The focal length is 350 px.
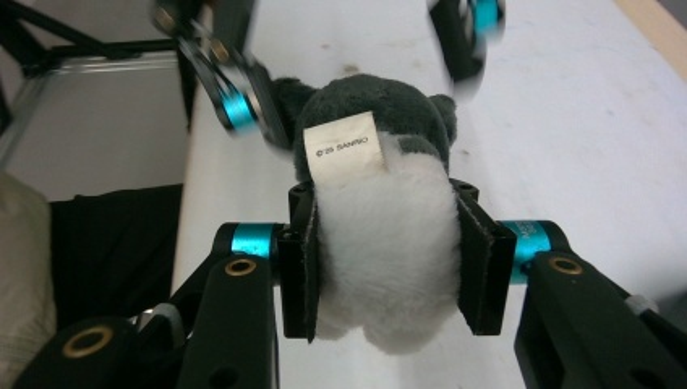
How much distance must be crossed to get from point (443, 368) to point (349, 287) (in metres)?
0.189

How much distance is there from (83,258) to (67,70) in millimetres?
1305

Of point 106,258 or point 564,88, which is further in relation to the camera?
point 106,258

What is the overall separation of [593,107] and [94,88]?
151.2 centimetres

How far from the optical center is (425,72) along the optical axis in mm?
386

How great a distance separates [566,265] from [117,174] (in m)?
1.253

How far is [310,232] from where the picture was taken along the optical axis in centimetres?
7.9

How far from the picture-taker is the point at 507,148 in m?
0.329

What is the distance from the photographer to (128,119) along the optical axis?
3.913 ft

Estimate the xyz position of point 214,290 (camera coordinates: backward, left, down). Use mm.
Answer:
(-62, 23, 17)

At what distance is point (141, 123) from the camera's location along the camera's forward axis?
1.180 metres

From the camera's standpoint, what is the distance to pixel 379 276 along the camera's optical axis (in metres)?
0.087

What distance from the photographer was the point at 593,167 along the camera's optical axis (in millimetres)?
314

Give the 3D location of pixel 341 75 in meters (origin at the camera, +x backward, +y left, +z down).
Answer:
(-0.388, 0.002, -0.131)

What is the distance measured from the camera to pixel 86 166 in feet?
3.597

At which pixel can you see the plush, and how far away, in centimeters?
[381, 235], 8.7 centimeters

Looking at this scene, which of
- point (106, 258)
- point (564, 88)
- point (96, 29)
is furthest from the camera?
point (96, 29)

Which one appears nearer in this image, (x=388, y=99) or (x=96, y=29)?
(x=388, y=99)
